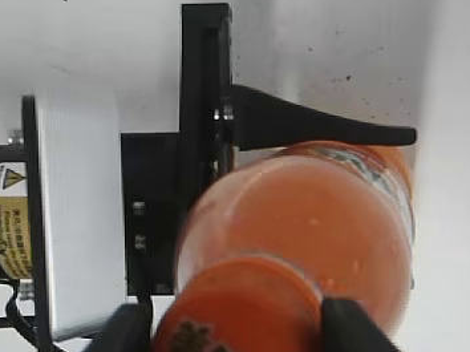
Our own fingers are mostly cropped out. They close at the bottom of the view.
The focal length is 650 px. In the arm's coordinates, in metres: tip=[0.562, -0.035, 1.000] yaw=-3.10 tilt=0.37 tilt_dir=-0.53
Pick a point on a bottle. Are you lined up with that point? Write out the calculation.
Bottle: pixel (310, 223)
Spot straight below the gripper: (237, 348)
Error right in the image ≈ 0.010 m
Error up in the image ≈ 0.019 m
Image right, in the arm's axes = (cos(yaw), sin(yaw)) = (cos(-3.10), sin(-3.10)) = (-0.999, -0.042)
Image up, in the arm's axes = (-sin(yaw), cos(yaw)) = (0.042, -0.999)
Move = error right · image right + error up · image up = 0.010 · (-0.999, -0.042) + 0.019 · (0.042, -0.999) = (-0.009, -0.019) m
Goal = tip + move = (0.562, -0.035) + (-0.009, -0.019) = (0.553, -0.054) m
Length of the move = √((-0.009)² + (-0.019)²) = 0.021 m
Lined up (within 0.02 m)? 0.021 ≥ 0.02, so no
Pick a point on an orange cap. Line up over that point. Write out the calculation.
Orange cap: pixel (235, 348)
Spot straight below the gripper: (237, 348)
Error right in the image ≈ 0.004 m
Error up in the image ≈ 0.007 m
Image right, in the arm's axes = (cos(yaw), sin(yaw)) = (cos(-3.10), sin(-3.10)) = (-0.999, -0.042)
Image up, in the arm's axes = (-sin(yaw), cos(yaw)) = (0.042, -0.999)
Move = error right · image right + error up · image up = 0.004 · (-0.999, -0.042) + 0.007 · (0.042, -0.999) = (-0.004, -0.007) m
Goal = tip + move = (0.562, -0.035) + (-0.004, -0.007) = (0.558, -0.042) m
Length of the move = √((-0.004)² + (-0.007)²) = 0.008 m
Already lined up (within 0.02 m)? 0.008 < 0.02, so yes
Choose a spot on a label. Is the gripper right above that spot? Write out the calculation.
Label: pixel (8, 190)
Spot straight below the gripper: (237, 348)
Error right in the image ≈ -0.109 m
Error up in the image ≈ 0.007 m
Image right, in the arm's axes = (cos(yaw), sin(yaw)) = (cos(-3.10), sin(-3.10)) = (-0.999, -0.042)
Image up, in the arm's axes = (-sin(yaw), cos(yaw)) = (0.042, -0.999)
Move = error right · image right + error up · image up = -0.109 · (-0.999, -0.042) + 0.007 · (0.042, -0.999) = (0.109, -0.002) m
Goal = tip + move = (0.562, -0.035) + (0.109, -0.002) = (0.671, -0.037) m
Length of the move = √(0.109² + (-0.002)²) = 0.109 m
Lined up (within 0.02 m)? 0.109 ≥ 0.02, so no
